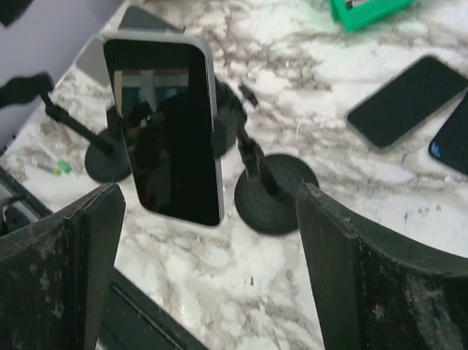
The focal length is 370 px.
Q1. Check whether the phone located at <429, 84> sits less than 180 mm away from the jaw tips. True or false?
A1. False.

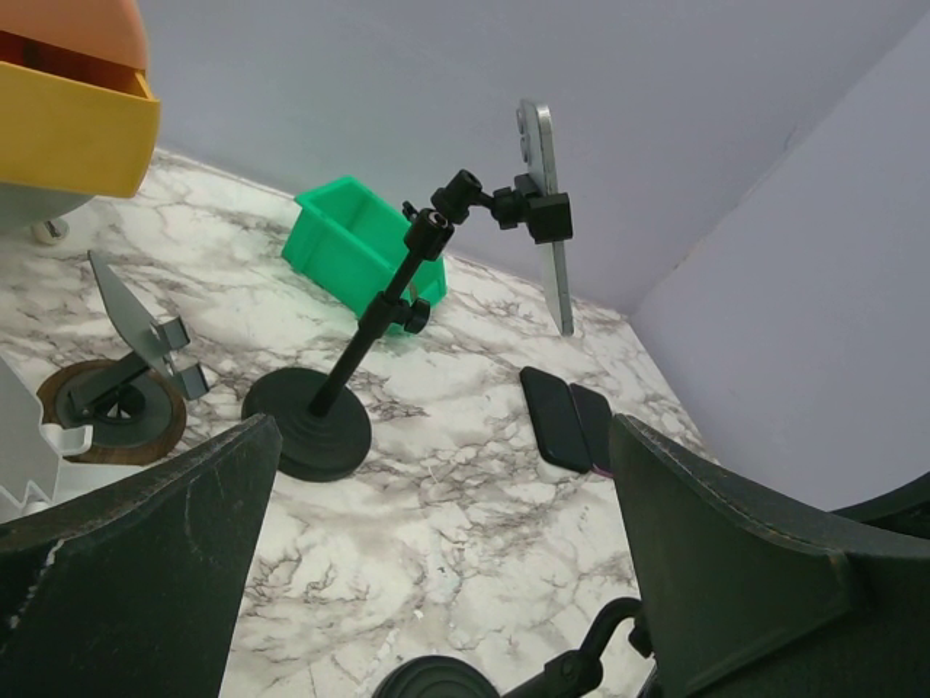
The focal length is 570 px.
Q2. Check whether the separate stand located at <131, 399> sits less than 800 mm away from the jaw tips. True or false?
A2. True.

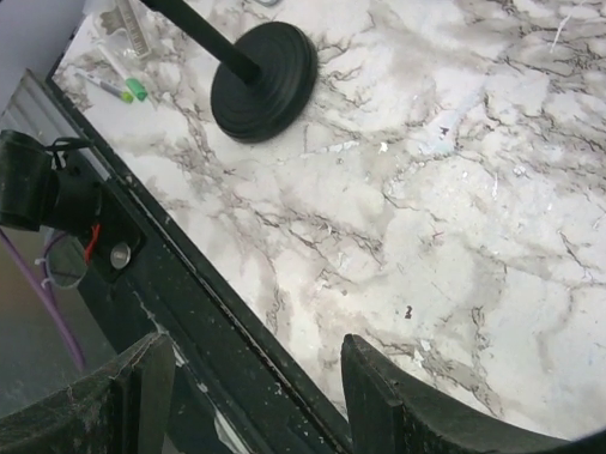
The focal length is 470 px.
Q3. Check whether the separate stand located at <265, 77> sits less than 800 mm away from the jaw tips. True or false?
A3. True.

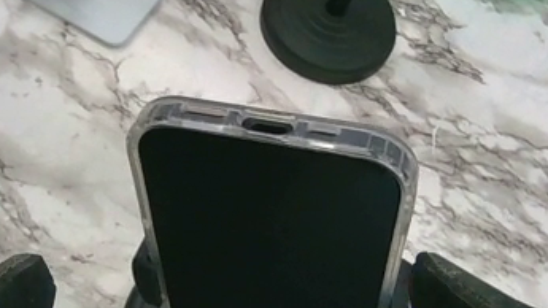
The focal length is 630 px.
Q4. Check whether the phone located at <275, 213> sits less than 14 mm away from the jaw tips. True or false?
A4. False.

